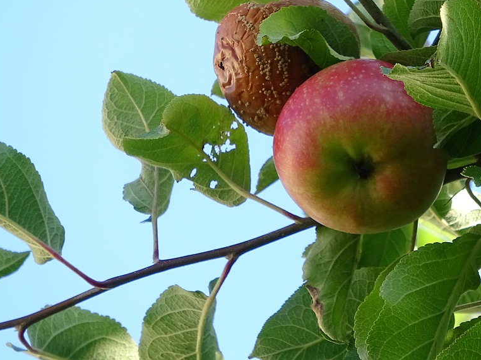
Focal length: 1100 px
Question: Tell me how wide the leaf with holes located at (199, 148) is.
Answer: 4 centimeters

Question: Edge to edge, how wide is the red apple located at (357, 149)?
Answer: 8 centimeters

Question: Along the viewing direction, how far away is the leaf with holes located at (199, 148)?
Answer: 52 centimeters

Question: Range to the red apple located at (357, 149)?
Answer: 48 centimeters

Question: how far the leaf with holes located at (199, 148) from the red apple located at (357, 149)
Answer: 8 centimeters

